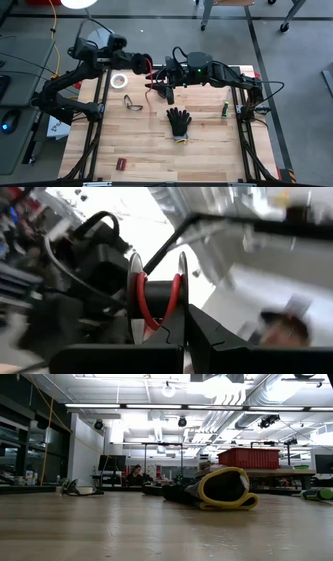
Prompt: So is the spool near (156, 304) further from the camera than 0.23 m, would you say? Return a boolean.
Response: false

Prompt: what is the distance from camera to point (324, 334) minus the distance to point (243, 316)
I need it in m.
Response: about -0.71 m

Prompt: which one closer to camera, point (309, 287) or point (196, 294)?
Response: point (309, 287)

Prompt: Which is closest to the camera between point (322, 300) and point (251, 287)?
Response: point (322, 300)

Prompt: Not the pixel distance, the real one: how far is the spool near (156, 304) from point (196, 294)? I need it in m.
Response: about 3.76 m

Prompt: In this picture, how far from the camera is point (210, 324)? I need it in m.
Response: about 0.07 m

